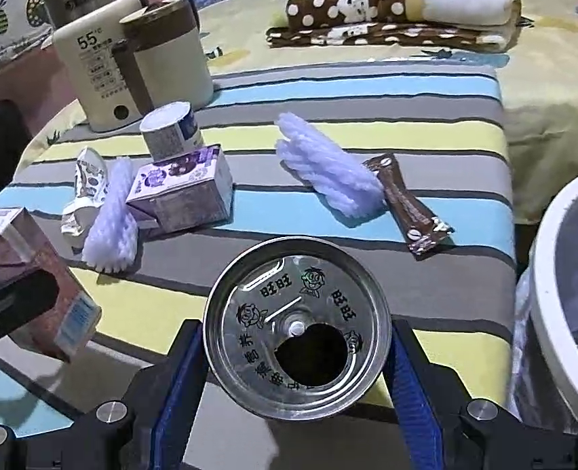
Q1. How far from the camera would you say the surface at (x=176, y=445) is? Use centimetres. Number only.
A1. 8

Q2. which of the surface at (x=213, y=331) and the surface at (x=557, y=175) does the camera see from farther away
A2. surface at (x=557, y=175)

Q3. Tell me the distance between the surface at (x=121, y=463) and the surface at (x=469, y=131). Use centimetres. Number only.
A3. 33

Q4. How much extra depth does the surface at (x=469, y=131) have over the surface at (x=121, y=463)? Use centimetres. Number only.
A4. 24

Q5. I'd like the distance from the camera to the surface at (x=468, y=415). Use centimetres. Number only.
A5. 7

